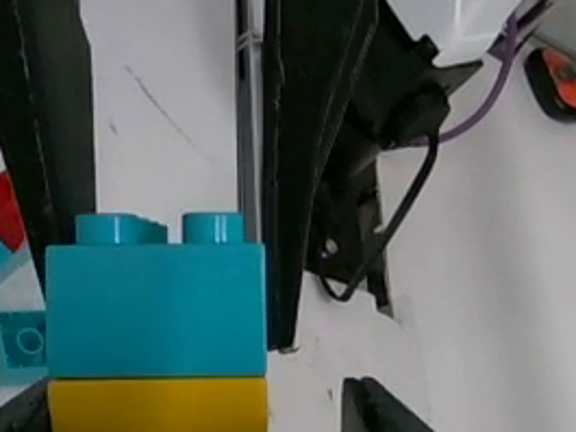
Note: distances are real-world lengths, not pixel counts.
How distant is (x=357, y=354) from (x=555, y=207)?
0.341m

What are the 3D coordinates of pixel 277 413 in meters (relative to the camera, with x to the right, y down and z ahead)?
(-0.006, 0.114, 0.481)

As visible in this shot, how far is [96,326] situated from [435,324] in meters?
0.527

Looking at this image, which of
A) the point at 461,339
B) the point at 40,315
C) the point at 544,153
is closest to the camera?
the point at 40,315

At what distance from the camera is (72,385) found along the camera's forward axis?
11.9 centimetres

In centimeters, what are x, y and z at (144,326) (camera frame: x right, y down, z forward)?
(-2.0, 1.6, 11.9)

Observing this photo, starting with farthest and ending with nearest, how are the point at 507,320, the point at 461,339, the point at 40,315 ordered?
the point at 507,320 → the point at 461,339 → the point at 40,315

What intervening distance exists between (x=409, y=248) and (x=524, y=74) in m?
0.344

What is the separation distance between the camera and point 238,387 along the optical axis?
4.71 inches

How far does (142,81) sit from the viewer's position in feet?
1.879

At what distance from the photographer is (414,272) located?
64.0cm

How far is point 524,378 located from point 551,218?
0.639 ft

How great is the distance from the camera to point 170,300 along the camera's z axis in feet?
0.392

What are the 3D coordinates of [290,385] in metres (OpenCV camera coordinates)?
(0.001, 0.101, 0.498)

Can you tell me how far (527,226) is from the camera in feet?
2.488

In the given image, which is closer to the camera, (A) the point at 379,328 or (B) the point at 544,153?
(A) the point at 379,328

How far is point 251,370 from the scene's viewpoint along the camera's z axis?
12.0 centimetres

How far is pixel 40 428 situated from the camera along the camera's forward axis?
0.373 feet

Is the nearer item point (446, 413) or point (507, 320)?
point (446, 413)

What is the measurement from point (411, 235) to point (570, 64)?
389 millimetres

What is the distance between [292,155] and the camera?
0.441 feet

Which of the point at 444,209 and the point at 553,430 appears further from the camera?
the point at 444,209
